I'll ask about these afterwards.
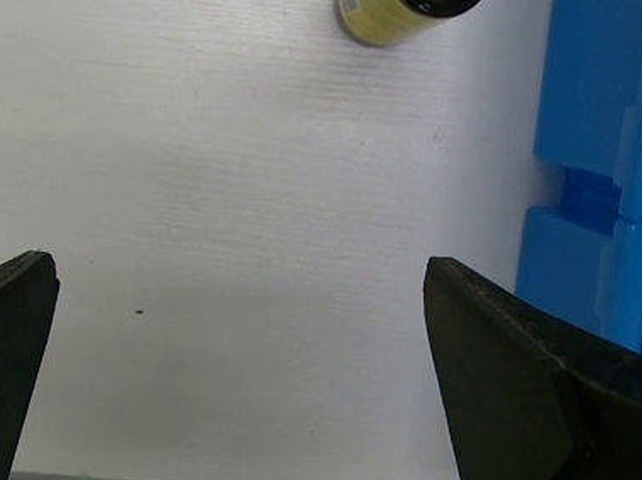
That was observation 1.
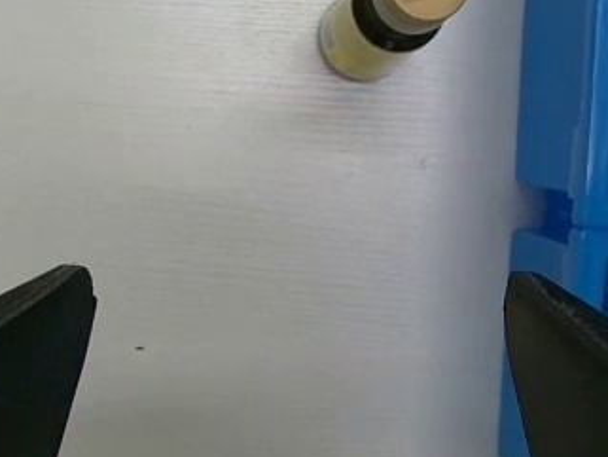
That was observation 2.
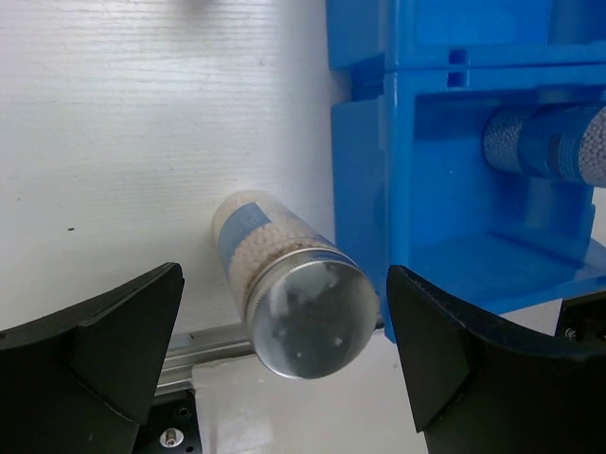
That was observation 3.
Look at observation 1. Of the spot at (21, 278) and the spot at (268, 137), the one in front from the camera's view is the spot at (21, 278).
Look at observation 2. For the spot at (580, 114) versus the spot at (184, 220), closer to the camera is the spot at (580, 114).
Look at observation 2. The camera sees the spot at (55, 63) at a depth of 14.6 in.
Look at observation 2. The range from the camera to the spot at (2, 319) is 4.5 in.
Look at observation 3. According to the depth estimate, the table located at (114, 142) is 9.7 in from the camera.
